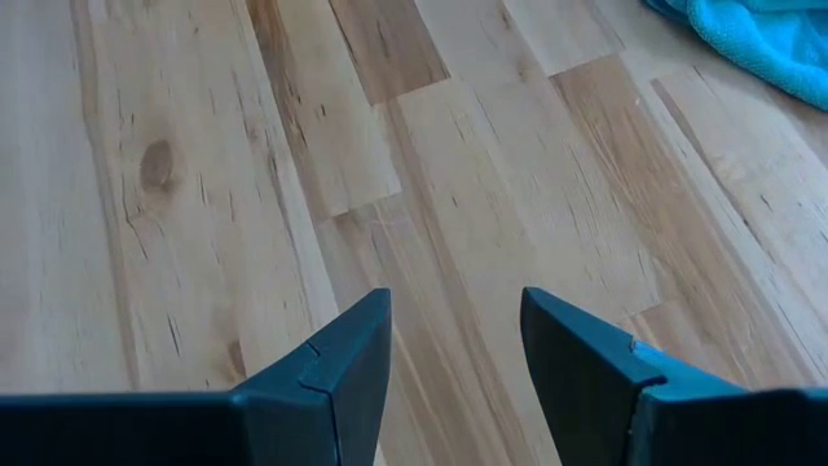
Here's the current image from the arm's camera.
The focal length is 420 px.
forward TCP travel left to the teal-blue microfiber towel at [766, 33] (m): 0.126
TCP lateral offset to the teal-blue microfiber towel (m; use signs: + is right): +0.155
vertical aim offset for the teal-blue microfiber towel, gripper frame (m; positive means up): +0.076
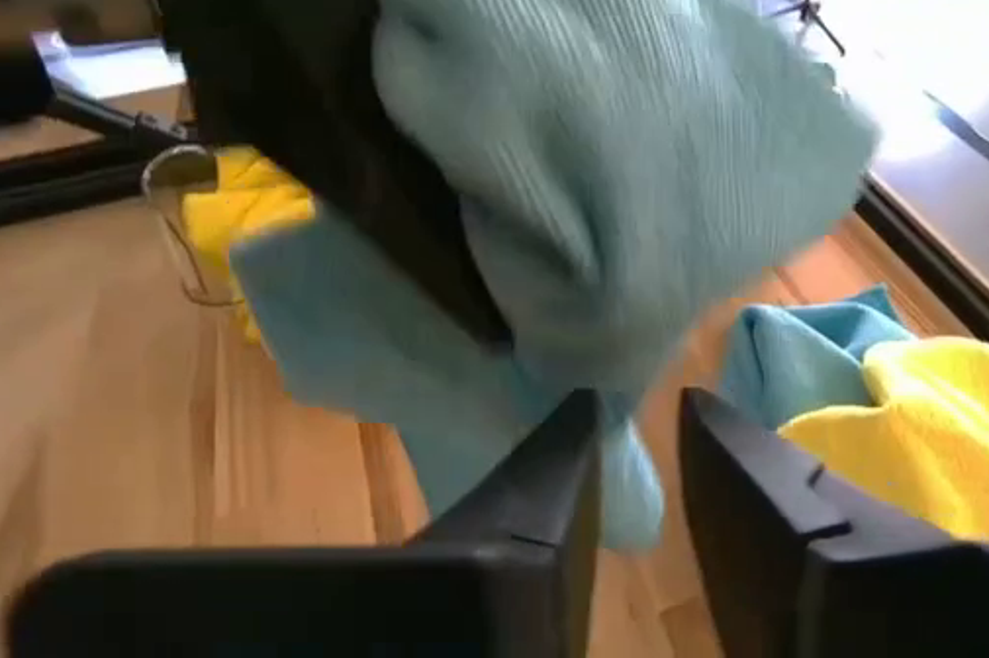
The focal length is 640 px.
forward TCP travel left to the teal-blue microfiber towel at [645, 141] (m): 0.007
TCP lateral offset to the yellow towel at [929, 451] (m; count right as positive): +0.151
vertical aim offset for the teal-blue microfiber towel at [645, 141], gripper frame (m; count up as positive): +0.045
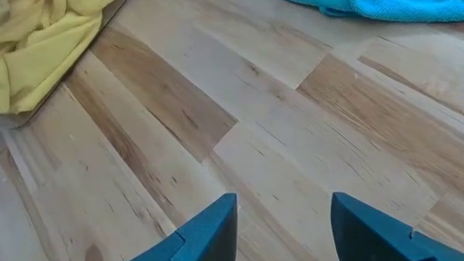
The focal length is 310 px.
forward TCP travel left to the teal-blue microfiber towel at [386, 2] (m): 0.142
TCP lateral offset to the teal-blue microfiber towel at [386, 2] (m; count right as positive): +0.079
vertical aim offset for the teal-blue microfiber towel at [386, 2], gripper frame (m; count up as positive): +0.081
